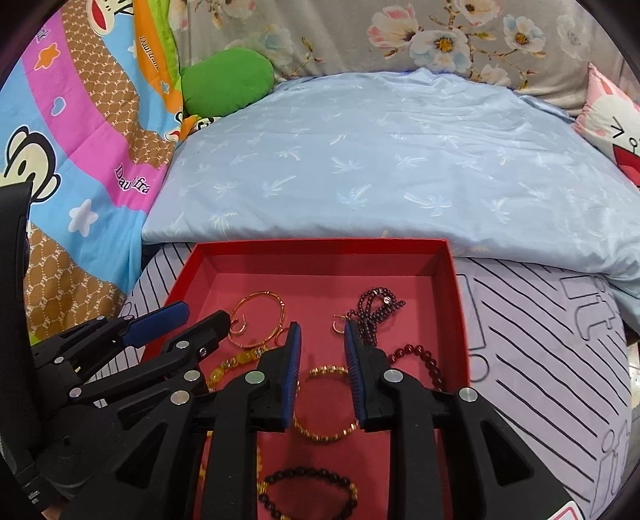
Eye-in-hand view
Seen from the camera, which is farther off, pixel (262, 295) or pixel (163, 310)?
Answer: pixel (262, 295)
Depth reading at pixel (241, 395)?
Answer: 2.6 in
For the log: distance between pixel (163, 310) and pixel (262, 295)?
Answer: 4.2 in
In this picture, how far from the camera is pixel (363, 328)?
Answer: 7.5 in
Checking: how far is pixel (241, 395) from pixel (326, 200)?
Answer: 8.8 in
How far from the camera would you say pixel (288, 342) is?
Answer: 4.1 in
